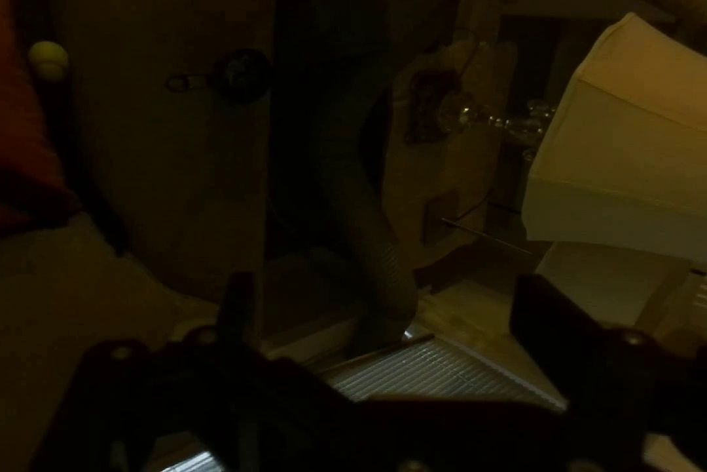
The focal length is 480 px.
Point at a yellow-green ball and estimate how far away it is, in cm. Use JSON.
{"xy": [48, 56], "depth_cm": 76.5}
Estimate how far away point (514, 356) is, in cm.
131.0
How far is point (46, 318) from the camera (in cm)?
66.9
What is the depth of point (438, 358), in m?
1.344
